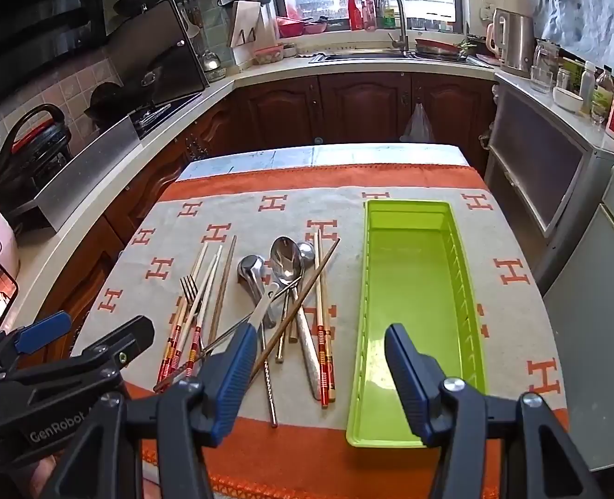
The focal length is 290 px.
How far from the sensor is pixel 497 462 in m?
0.16

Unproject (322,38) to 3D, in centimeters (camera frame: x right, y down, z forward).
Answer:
(7.1, -116.7, 124.4)

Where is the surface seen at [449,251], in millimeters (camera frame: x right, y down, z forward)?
(183, 1, 331)

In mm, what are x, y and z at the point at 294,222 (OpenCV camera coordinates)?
(-19, -41, 436)

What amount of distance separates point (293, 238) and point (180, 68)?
96.4cm

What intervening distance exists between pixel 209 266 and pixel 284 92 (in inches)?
36.35

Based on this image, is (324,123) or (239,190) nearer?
(239,190)

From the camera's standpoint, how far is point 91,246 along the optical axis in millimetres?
469

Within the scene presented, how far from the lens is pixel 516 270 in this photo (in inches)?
11.94

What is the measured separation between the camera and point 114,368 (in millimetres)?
81

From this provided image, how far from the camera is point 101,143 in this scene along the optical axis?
1.644ft

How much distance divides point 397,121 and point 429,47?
0.43 m

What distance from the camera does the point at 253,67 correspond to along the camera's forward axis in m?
1.17

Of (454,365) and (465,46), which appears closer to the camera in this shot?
(454,365)

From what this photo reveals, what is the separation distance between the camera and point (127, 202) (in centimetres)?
56.9

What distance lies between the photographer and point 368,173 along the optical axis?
1.640 feet

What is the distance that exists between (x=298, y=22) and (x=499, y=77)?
1096 mm

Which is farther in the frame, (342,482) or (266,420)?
(266,420)

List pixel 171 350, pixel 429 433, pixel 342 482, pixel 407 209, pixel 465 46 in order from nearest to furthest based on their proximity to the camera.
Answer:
pixel 429 433 → pixel 342 482 → pixel 171 350 → pixel 407 209 → pixel 465 46

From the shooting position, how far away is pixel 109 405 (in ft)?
0.20

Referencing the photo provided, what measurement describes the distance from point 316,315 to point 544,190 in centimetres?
78.6

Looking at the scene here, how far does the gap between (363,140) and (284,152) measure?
25.01 inches

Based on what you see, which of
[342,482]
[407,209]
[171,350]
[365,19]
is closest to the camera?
[342,482]
